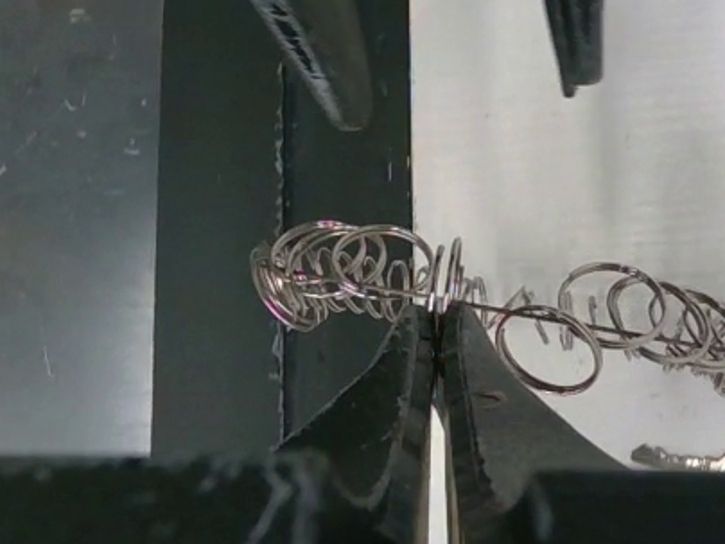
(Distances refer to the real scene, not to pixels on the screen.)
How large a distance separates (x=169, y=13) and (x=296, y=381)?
19.4 centimetres

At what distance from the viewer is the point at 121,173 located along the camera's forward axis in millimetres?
398

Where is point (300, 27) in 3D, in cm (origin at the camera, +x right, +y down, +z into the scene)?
(-1.1, -4.3, 13.6)

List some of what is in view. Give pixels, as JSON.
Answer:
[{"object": "small silver key", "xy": [702, 462]}]

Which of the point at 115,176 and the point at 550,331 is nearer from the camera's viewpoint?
the point at 550,331

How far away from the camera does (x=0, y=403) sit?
41.4 cm

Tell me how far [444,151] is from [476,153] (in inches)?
0.58

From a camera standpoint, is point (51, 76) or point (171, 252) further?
point (51, 76)

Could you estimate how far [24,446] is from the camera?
0.407m

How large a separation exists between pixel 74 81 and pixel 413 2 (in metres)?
0.184

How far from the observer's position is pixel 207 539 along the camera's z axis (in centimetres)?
3.2

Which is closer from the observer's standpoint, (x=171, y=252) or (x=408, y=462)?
(x=408, y=462)

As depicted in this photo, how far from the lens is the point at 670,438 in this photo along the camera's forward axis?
299 millimetres

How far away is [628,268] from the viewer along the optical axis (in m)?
0.307

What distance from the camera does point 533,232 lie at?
32.2cm

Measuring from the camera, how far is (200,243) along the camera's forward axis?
0.379 meters

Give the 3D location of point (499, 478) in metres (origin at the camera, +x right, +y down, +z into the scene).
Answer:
(0.013, 0.019, 0.071)

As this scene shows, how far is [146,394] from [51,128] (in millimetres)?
147
